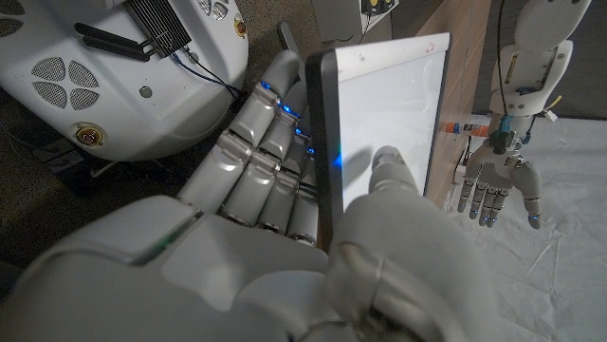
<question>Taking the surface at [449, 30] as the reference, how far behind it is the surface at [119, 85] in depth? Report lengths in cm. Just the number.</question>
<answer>9.0</answer>
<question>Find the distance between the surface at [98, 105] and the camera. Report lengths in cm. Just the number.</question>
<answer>50.5</answer>
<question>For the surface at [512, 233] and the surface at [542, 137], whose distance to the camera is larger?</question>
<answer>surface at [542, 137]</answer>
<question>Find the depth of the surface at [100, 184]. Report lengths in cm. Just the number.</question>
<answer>79.8</answer>
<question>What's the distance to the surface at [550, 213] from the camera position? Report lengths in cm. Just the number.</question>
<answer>72.1</answer>
